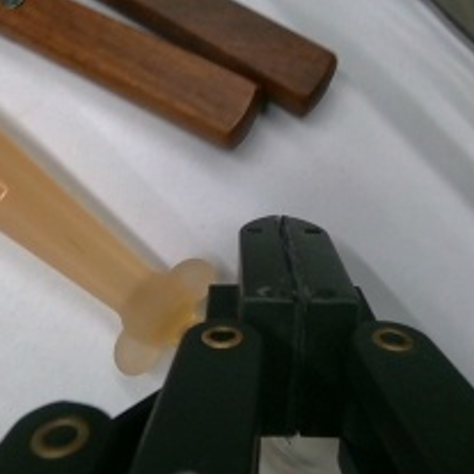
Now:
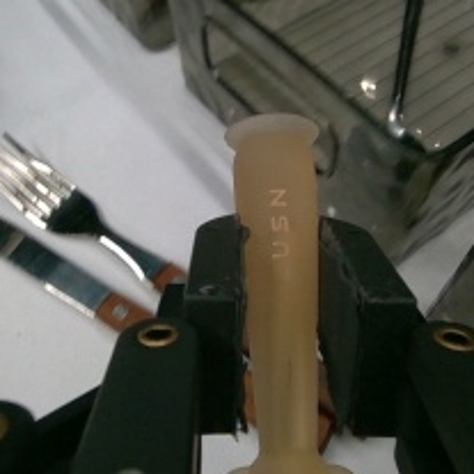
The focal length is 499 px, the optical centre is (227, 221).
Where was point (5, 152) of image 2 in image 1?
out of view
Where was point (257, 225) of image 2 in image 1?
moved
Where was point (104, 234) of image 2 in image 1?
out of view
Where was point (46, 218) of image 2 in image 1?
out of view
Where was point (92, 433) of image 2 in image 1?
on the gripper
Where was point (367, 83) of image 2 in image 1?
out of view
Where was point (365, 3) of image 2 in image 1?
out of view
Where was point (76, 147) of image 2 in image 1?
out of view
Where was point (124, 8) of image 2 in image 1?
out of view
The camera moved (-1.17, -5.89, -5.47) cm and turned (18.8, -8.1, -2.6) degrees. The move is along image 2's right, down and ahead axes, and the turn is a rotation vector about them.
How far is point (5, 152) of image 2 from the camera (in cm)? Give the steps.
Same point in image 1: out of view, so can't triangulate
Estimated depth ≈ 25.5 cm
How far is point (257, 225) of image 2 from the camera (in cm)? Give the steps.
Same point in image 1: it moved, so can't triangulate
Estimated depth ≈ 9.3 cm
